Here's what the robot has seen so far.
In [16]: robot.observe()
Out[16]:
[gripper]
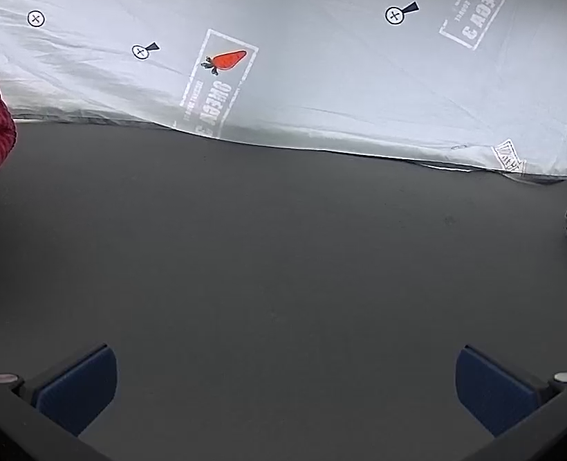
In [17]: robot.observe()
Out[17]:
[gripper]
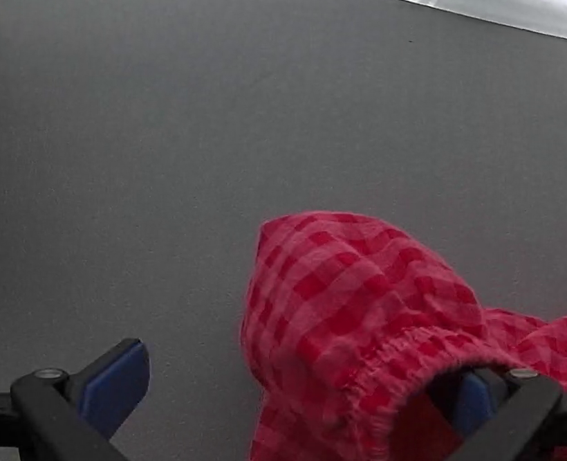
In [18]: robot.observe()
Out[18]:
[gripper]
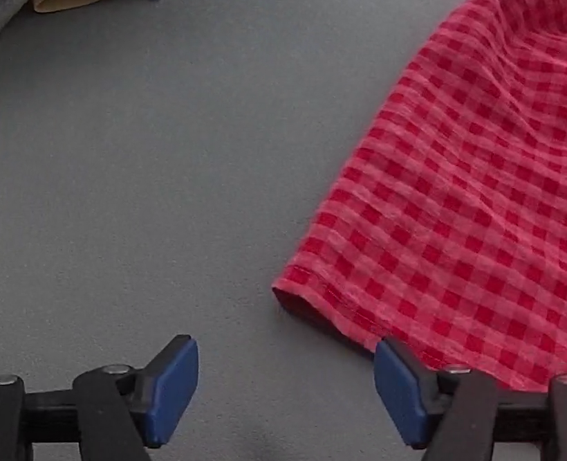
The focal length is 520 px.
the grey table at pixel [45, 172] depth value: 0.238 m
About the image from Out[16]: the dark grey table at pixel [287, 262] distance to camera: 0.662 m
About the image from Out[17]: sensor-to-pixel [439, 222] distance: 0.285 m
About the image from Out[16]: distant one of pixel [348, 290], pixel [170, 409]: pixel [348, 290]
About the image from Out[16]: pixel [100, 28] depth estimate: 0.747 m
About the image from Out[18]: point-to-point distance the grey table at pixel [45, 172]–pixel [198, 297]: 0.105 m
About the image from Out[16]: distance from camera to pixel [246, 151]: 0.880 m
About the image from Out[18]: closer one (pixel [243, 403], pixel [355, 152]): pixel [243, 403]
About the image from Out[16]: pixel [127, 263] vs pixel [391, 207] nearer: pixel [127, 263]
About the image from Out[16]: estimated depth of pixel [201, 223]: 0.692 m
